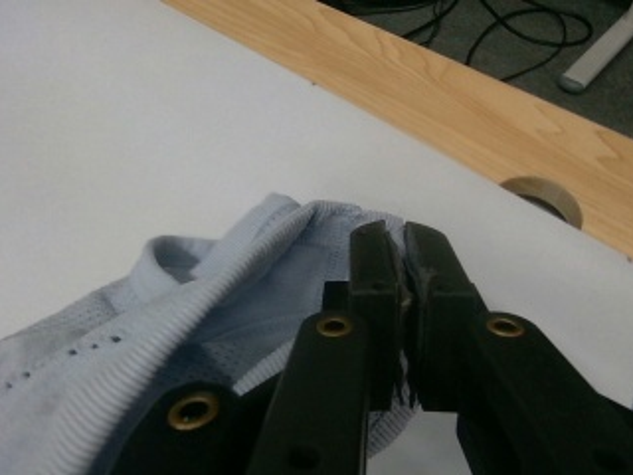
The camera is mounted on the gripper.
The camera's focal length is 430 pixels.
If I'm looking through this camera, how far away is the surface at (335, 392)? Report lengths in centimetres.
5.8 centimetres
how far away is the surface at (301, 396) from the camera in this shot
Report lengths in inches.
2.3 inches
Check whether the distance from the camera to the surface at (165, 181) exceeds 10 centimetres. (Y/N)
Y
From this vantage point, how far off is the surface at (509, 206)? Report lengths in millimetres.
210 millimetres
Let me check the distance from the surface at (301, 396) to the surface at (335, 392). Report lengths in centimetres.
0.5 centimetres
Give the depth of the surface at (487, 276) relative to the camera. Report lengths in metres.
0.191 metres
